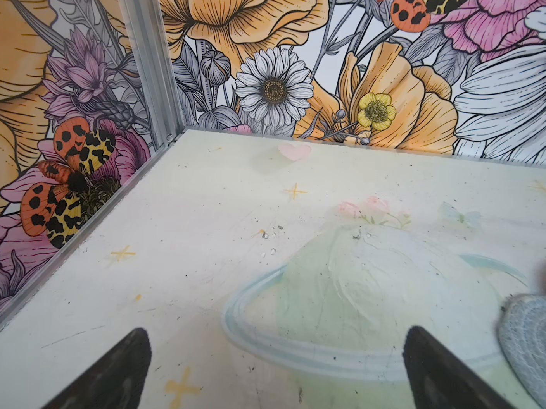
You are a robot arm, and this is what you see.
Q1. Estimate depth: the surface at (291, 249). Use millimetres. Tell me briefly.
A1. The surface at (291, 249) sits 263 millimetres from the camera.

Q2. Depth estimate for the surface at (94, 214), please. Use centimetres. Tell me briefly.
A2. From the lens, the surface at (94, 214) is about 36.3 centimetres away.

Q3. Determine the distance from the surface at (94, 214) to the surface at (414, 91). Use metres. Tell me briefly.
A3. Between the surface at (94, 214) and the surface at (414, 91), the distance is 0.490 metres.

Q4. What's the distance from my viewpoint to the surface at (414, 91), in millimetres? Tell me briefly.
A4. The camera sees the surface at (414, 91) at a depth of 385 millimetres.

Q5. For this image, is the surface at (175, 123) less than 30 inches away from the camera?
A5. yes

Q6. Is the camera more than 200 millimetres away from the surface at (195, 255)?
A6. yes

